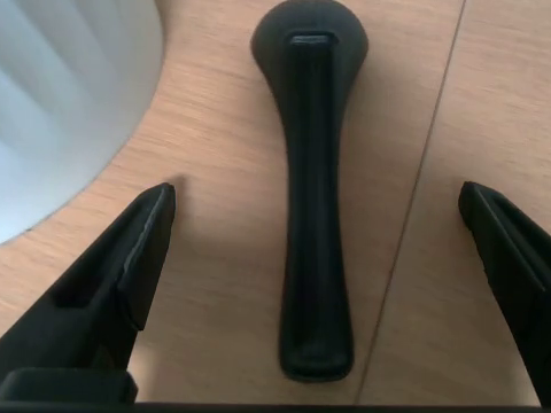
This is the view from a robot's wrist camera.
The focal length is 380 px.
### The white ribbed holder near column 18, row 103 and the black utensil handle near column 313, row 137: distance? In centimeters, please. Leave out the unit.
8.8

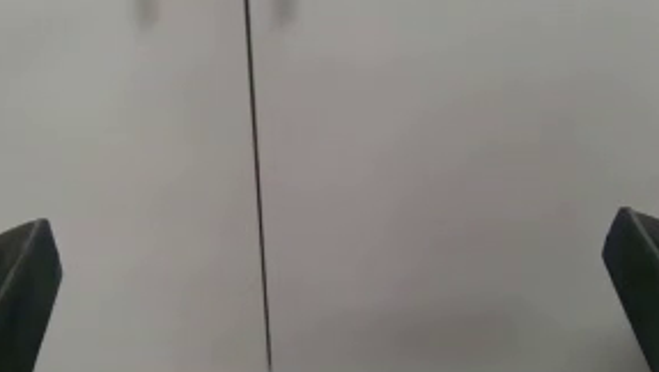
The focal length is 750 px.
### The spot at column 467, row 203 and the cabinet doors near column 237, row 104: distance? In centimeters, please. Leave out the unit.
16.3

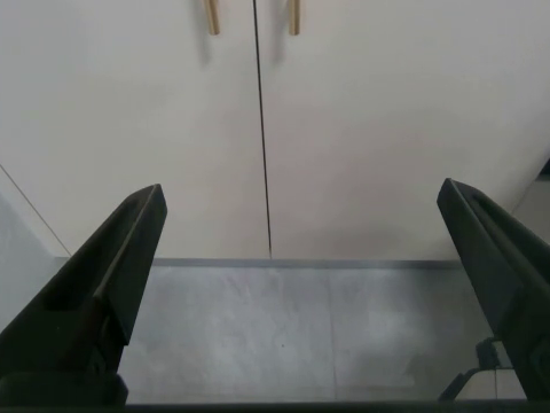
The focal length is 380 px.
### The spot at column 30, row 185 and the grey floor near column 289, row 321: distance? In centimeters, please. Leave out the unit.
48.1

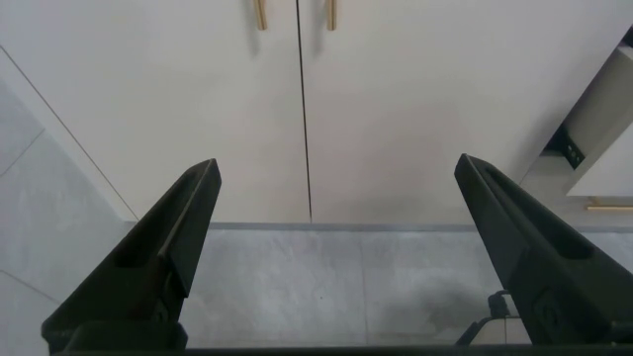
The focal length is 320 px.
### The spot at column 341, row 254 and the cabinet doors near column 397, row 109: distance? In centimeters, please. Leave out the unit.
40.7

